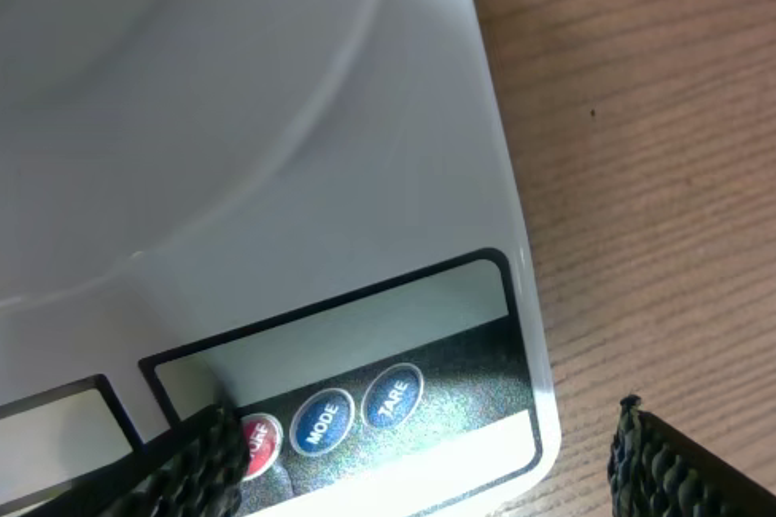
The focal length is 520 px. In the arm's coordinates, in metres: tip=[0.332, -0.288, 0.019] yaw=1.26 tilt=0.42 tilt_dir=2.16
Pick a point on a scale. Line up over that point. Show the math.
Scale: at (161, 272)
Going straight down, the gripper lands at: (414, 420)
Offset right in the picture ≈ -0.043 m
Offset up in the picture ≈ 0.032 m
Picture right, in the arm's axes = (cos(yaw), sin(yaw)) = (cos(1.26), sin(1.26)) = (0.306, 0.952)
Picture up, in the arm's axes = (-sin(yaw), cos(yaw)) = (-0.952, 0.306)
Move = offset right × picture right + offset up × picture up = -0.043 × (0.306, 0.952) + 0.032 × (-0.952, 0.306) = (-0.044, -0.031) m
Target = tip + move = (0.332, -0.288) + (-0.044, -0.031) = (0.288, -0.319) m
Distance to move = √((-0.044)² + (-0.031)²) = 0.054 m
Lined up before the move (within 0.02 m)? 0.054 ≥ 0.02, so no
